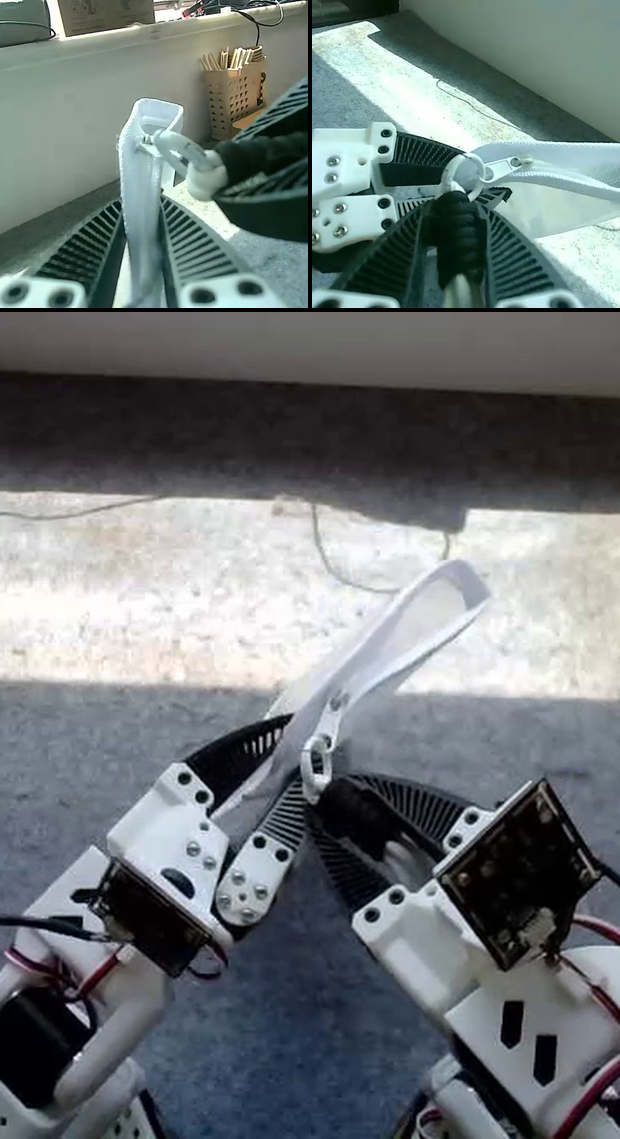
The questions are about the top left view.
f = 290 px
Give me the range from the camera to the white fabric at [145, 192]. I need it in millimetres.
Approx. 124 millimetres.

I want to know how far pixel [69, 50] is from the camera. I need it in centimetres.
Approx. 43.2 centimetres.

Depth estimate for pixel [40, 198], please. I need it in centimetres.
Approx. 49.4 centimetres.

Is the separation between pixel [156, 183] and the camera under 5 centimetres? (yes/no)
No.

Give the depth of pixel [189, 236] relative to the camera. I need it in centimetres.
Approx. 10.1 centimetres.

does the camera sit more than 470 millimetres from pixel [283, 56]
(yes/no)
Yes.

